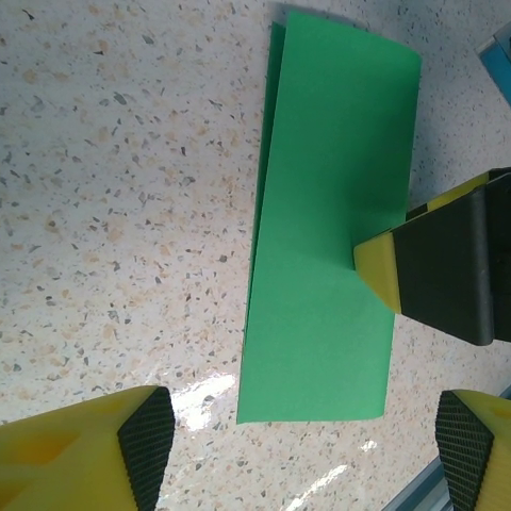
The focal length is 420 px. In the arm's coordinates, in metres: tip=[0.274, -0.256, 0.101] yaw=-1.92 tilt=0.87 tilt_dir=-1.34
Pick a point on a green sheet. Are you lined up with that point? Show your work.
Green sheet: at (343, 89)
Where the gripper would land, going straight down: (139, 336)
Offset right in the picture ≈ 0.104 m
Offset up in the picture ≈ 0.117 m
Picture right, in the arm's axes = (cos(yaw), sin(yaw)) = (cos(-1.92), sin(-1.92)) = (-0.342, -0.940)
Picture up, in the arm's axes = (-sin(yaw), cos(yaw)) = (0.940, -0.342)
Move = offset right · picture right + offset up · picture up = 0.104 · (-0.342, -0.940) + 0.117 · (0.940, -0.342) = (0.074, -0.138) m
Target = tip + move = (0.274, -0.256) + (0.074, -0.138) = (0.348, -0.394) m
Distance to move = √(0.074² + (-0.138)²) = 0.157 m
Lined up (within 0.02 m)? 0.157 ≥ 0.02, so no
